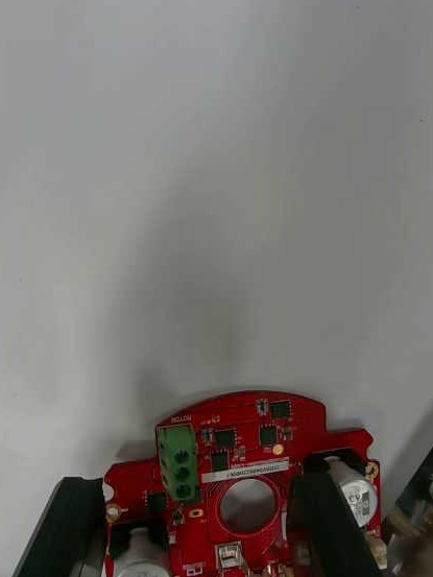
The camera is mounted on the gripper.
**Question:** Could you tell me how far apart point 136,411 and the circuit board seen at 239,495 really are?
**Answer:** 4.4 centimetres

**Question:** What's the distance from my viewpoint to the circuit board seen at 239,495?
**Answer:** 13.0 centimetres

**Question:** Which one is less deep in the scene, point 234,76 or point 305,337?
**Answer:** point 234,76

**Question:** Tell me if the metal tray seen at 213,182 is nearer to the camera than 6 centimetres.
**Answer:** no

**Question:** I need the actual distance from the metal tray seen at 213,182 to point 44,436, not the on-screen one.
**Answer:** 9.0 centimetres

